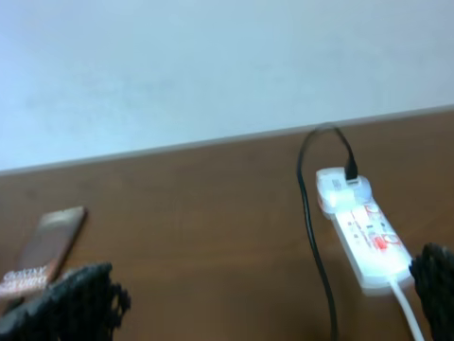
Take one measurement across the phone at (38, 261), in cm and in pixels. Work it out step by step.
Real size ≈ 15.9 cm
Opposite edges: (15, 298), (74, 207)
Size in pixels = √((74 - 15)² + (298 - 207)²) = 108 px
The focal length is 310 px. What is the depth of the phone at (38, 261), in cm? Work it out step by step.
Distance from the camera = focal length · real size / size in pixels = 310 · 15.9 / 108 = 45.6 cm
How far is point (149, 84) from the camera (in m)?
0.611
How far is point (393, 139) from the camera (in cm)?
60.3
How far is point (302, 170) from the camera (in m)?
0.556
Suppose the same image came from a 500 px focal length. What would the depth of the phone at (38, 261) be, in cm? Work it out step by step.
Distance from the camera = focal length · real size / size in pixels = 500 · 15.9 / 108 = 73.6 cm
